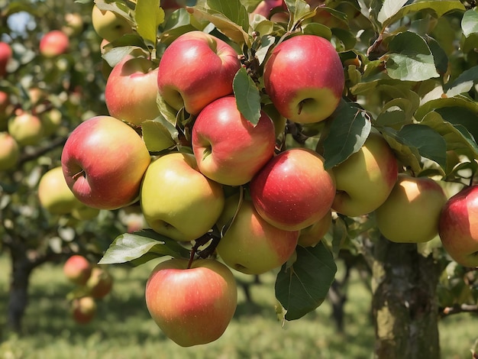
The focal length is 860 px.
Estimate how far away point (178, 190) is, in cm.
70.8
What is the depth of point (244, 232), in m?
0.72
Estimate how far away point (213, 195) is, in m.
0.72
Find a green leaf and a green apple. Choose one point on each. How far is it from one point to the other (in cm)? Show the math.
Green leaf: at (141, 248), depth ≈ 71.4 cm
Green apple: at (192, 299), depth ≈ 71.0 cm
Difference in the image plane ≈ 5.9 cm
Depth difference = 71.4 − 71.0 = 0.4 cm
Total distance = √(difference in the image plane² + depth difference²) = √(5.9² + 0.4²) = 5.9 cm
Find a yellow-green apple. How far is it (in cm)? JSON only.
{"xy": [104, 163], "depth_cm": 72.0}
